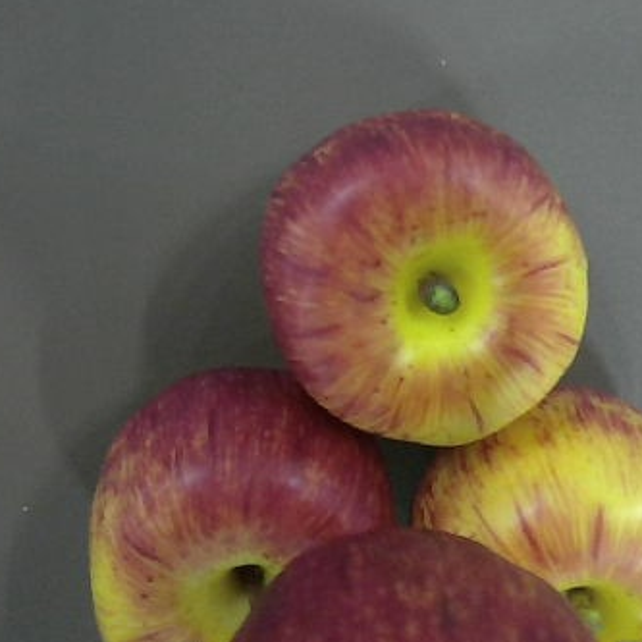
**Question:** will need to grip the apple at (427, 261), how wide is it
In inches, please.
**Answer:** ~2.5 inches

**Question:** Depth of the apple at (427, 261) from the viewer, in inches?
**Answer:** ~7.0 inches

